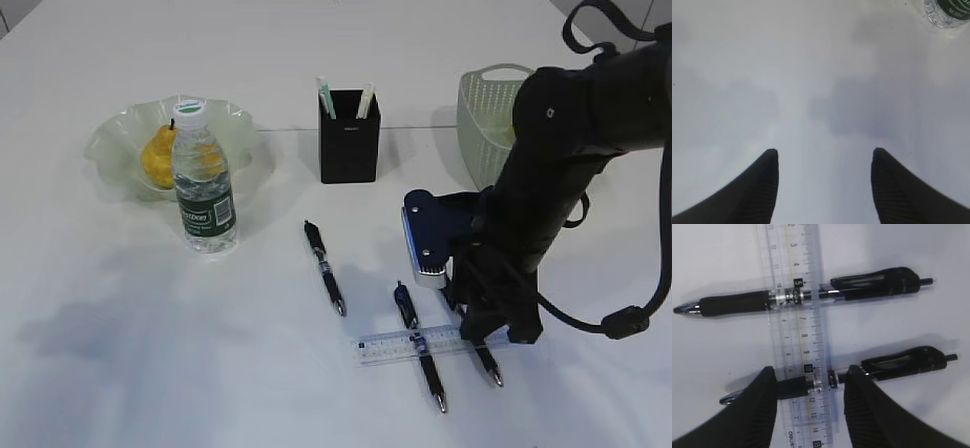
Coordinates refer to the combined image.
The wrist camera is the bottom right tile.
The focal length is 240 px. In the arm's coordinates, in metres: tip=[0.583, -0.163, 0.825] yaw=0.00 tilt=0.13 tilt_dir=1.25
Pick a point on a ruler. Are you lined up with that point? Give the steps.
Ruler: at (796, 325)
Spot straight below the gripper: (807, 353)
Error right in the picture ~ -0.006 m
Error up in the picture ~ 0.016 m
Picture right, in the arm's axes = (cos(yaw), sin(yaw)) = (cos(0.00), sin(0.00)) = (1.000, 0.000)
Picture up, in the arm's axes = (-sin(yaw), cos(yaw)) = (0.000, 1.000)
Move = error right * picture right + error up * picture up = -0.006 * (1.000, 0.000) + 0.016 * (0.000, 1.000) = (-0.006, 0.016) m
Target = tip + move = (0.583, -0.163) + (-0.006, 0.016) = (0.577, -0.147) m
Length of the move = sqrt((-0.006)**2 + 0.016**2) = 0.017 m
Lined up (within 0.02 m)? 0.017 < 0.02, so yes
